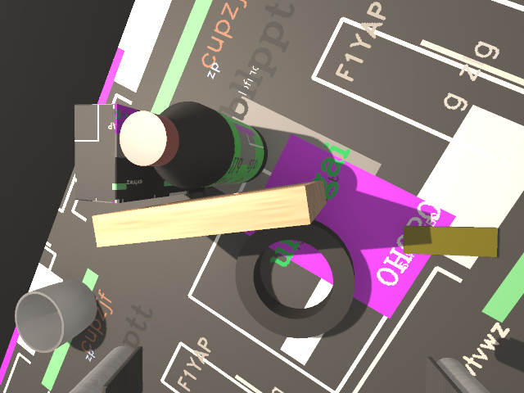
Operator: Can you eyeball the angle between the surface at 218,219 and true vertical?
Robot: approximately 90°
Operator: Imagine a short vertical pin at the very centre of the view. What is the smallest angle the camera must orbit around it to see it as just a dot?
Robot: approximately 16°
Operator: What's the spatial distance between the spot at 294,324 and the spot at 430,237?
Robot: approximately 14.7 centimetres
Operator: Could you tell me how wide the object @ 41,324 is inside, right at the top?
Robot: approximately 6.5 centimetres
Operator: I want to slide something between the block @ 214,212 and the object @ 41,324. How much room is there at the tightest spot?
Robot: approximately 15.8 centimetres
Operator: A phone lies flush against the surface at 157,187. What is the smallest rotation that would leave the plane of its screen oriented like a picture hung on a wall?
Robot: approximately 0°
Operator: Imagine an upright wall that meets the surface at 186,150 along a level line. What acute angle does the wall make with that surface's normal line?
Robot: approximately 62°
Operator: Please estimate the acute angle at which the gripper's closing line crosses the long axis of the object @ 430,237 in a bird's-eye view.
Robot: approximately 2°
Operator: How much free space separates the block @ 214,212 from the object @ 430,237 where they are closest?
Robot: approximately 7.2 centimetres
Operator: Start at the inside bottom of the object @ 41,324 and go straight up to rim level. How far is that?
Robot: approximately 4.7 centimetres
